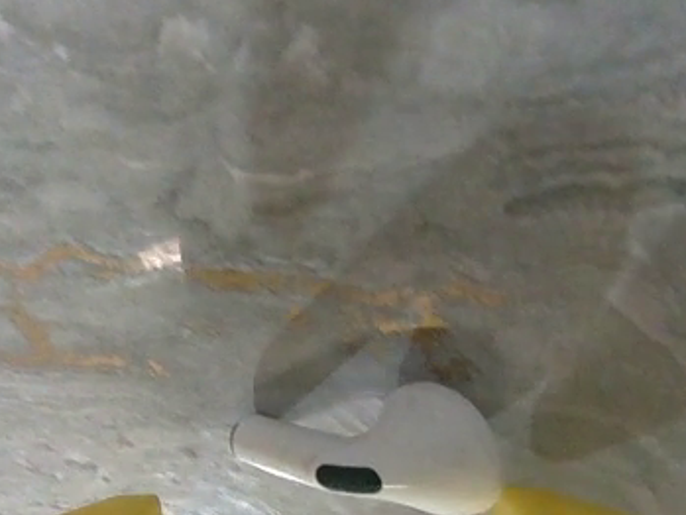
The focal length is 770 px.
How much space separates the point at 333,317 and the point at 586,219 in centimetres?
3.0

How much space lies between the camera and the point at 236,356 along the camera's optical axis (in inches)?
3.71

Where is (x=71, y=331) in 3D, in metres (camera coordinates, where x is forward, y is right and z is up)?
(0.098, -0.035, -0.009)

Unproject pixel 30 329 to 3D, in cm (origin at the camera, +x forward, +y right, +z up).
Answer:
(9.9, -4.1, -0.9)

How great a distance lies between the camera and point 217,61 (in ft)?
0.240

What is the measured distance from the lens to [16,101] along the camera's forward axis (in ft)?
0.263

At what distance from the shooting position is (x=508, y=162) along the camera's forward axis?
0.240 ft

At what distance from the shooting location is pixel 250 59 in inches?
2.85

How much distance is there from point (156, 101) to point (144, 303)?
0.027 meters

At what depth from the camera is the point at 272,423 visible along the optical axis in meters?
0.098

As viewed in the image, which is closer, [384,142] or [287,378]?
[384,142]

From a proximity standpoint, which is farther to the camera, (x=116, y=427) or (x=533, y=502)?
(x=116, y=427)

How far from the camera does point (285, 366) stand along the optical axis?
93mm

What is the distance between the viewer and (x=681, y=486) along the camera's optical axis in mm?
91

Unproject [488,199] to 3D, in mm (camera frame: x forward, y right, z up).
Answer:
(76, 14, 6)

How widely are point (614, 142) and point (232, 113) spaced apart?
0.036 meters

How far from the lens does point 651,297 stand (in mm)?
78

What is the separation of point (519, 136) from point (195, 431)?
60 millimetres

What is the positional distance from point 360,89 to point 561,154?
0.064ft

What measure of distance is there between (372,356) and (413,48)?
3.7cm

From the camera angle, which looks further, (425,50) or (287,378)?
(287,378)
